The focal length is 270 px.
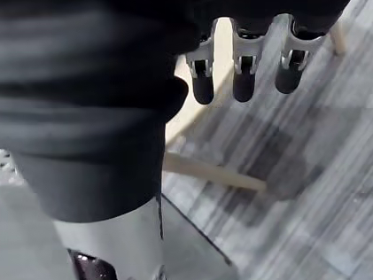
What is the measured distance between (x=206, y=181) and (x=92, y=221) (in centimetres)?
66.9

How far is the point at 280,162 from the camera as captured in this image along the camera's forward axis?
612 mm

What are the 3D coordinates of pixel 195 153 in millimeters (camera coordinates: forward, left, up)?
(764, -26, -39)

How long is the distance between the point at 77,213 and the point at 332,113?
0.614m

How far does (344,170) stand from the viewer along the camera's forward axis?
52.9 centimetres

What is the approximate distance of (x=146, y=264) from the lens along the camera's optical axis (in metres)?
0.078

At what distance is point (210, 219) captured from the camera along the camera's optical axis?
690 mm

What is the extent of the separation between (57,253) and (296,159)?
497 millimetres

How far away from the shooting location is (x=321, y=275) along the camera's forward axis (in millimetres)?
513

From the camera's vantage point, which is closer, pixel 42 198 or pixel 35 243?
pixel 42 198

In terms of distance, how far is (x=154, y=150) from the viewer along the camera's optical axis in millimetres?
62

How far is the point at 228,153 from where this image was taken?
70.1 cm

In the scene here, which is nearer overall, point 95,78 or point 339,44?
point 95,78

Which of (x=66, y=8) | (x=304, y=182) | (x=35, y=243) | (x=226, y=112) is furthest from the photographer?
(x=226, y=112)

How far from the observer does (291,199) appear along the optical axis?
0.580 metres

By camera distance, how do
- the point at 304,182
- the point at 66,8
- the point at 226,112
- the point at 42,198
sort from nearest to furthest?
the point at 66,8 → the point at 42,198 → the point at 304,182 → the point at 226,112

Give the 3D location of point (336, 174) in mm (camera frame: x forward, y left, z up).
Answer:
(537, -318, -73)

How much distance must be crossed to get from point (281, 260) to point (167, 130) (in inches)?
17.02

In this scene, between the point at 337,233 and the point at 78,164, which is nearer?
the point at 78,164

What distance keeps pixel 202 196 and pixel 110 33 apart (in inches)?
27.54

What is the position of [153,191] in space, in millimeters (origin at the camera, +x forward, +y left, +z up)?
(71, 8, -14)

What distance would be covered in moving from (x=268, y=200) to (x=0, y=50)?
625mm

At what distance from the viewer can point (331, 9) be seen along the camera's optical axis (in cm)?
7.5
